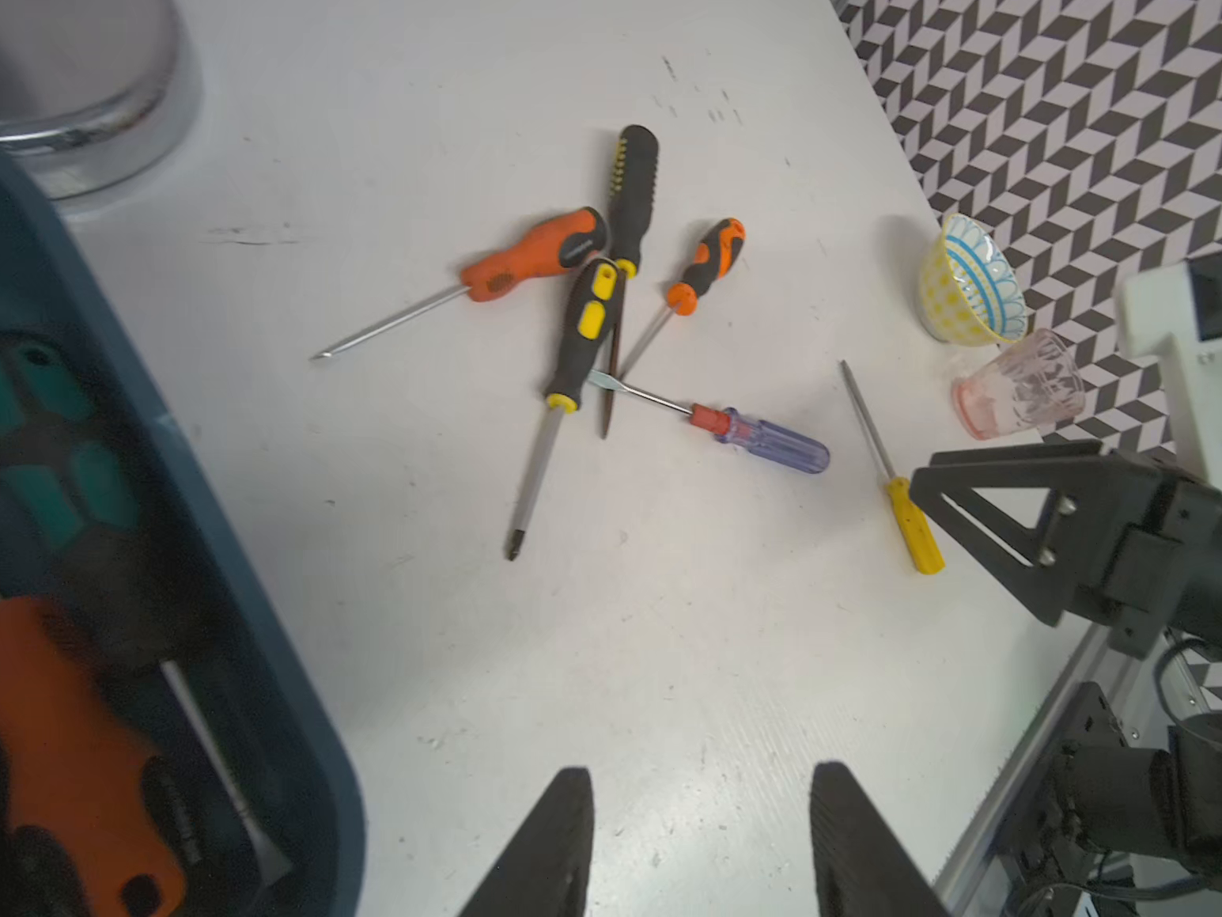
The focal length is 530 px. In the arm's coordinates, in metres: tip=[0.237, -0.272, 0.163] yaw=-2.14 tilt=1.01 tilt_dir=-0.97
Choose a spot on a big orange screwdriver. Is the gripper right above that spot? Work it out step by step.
Big orange screwdriver: at (565, 239)
Going straight down, the gripper lands at: (477, 748)
Gap right in the picture ≈ 0.005 m
Gap up in the picture ≈ 0.226 m
Picture right, in the arm's axes = (cos(yaw), sin(yaw)) = (cos(-2.14), sin(-2.14)) = (-0.539, -0.842)
Picture up, in the arm's axes = (-sin(yaw), cos(yaw)) = (0.842, -0.539)
Move = gap right · picture right + gap up · picture up = 0.005 · (-0.539, -0.842) + 0.226 · (0.842, -0.539) = (0.188, -0.126) m
Goal = tip + move = (0.237, -0.272) + (0.188, -0.126) = (0.425, -0.398) m
Distance to move = √(0.188² + (-0.126)²) = 0.226 m
Lined up (within 0.02 m)? 0.226 ≥ 0.02, so no
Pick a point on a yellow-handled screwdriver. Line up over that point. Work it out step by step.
Yellow-handled screwdriver: at (882, 464)
Going straight down, the gripper lands at: (477, 748)
Gap right in the picture ≈ 0.269 m
Gap up in the picture ≈ 0.178 m
Picture right, in the arm's axes = (cos(yaw), sin(yaw)) = (cos(-2.14), sin(-2.14)) = (-0.539, -0.842)
Picture up, in the arm's axes = (-sin(yaw), cos(yaw)) = (0.842, -0.539)
Move = gap right · picture right + gap up · picture up = 0.269 · (-0.539, -0.842) + 0.178 · (0.842, -0.539) = (0.005, -0.322) m
Goal = tip + move = (0.237, -0.272) + (0.005, -0.322) = (0.242, -0.594) m
Distance to move = √(0.005² + (-0.322)²) = 0.322 m
Lined up to begin with (within 0.02 m)? 0.322 ≥ 0.02, so no
